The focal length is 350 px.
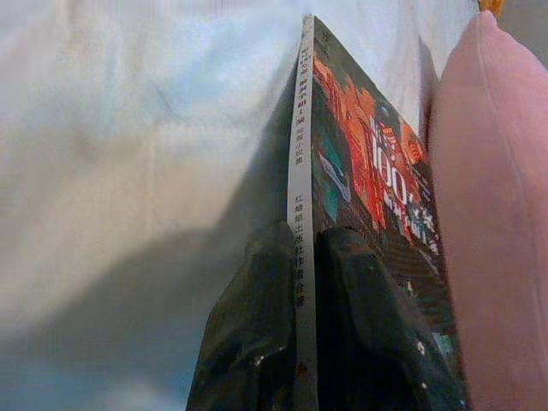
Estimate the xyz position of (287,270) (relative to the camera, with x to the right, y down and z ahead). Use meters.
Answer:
(0.002, 0.013, 0.074)

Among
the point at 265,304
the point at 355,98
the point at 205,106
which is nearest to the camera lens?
the point at 265,304

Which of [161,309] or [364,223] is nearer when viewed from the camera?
[161,309]

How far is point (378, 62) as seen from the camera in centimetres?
25.9

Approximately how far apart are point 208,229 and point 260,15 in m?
0.096

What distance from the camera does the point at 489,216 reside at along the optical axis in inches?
9.55

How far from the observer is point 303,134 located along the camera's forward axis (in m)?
0.127

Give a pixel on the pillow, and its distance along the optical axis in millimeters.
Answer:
[497,215], 240 millimeters

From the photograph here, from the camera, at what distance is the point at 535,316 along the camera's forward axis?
20.3 centimetres

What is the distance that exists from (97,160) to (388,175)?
149 millimetres

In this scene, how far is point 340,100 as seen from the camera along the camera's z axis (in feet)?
0.538

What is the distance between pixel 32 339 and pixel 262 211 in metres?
0.081

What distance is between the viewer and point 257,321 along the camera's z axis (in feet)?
0.201

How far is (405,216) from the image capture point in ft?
0.656

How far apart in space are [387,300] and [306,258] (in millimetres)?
28

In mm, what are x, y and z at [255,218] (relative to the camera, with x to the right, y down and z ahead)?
(-8, 5, 133)

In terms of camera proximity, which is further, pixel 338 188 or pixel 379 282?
pixel 338 188

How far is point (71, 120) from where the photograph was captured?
0.288 ft
